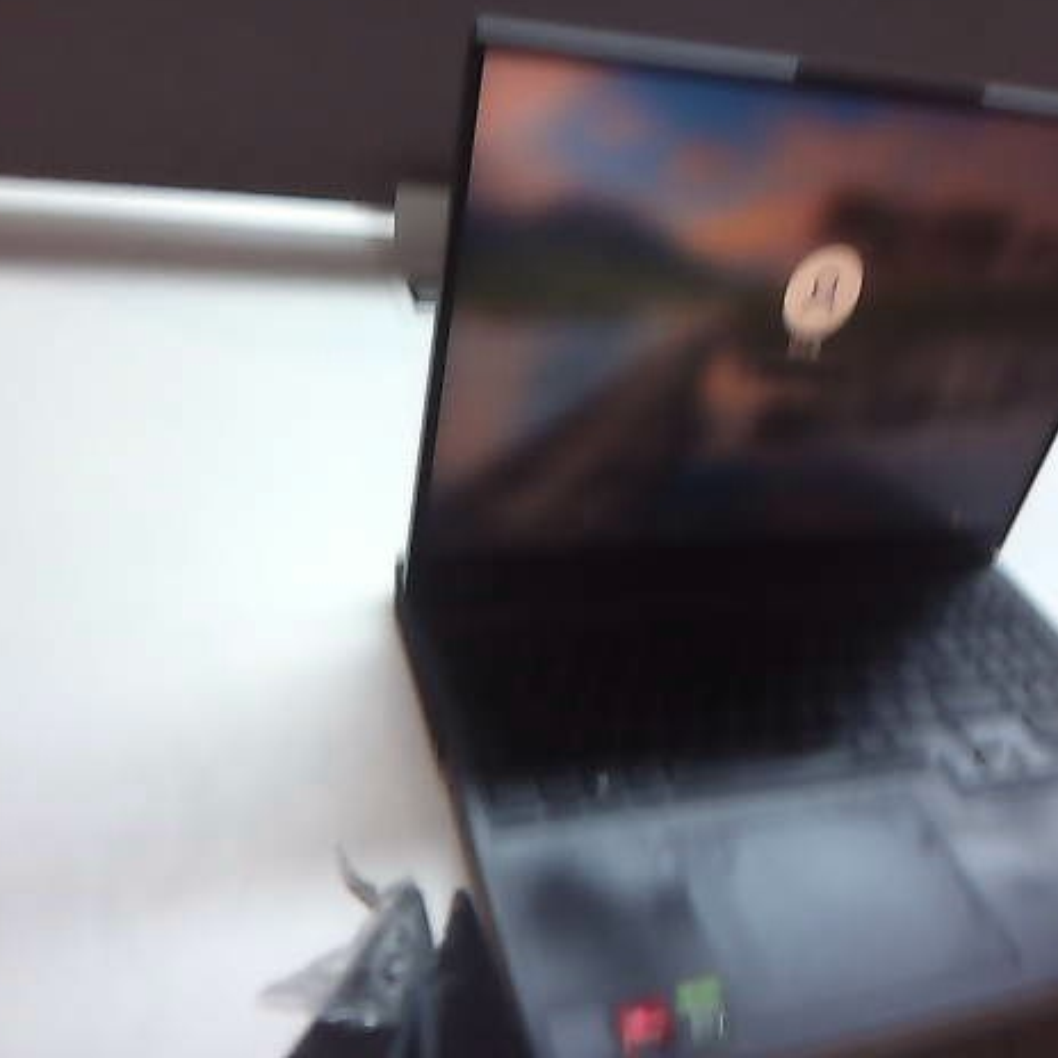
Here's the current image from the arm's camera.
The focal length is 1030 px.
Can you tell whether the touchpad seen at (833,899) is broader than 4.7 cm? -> Yes
